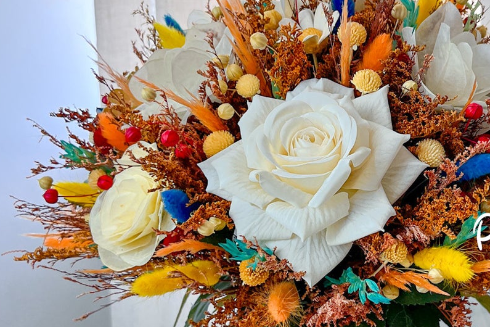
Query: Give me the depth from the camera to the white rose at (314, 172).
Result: ~58 cm
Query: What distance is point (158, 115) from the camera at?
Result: ~66 cm
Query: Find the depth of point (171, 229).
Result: ~63 cm
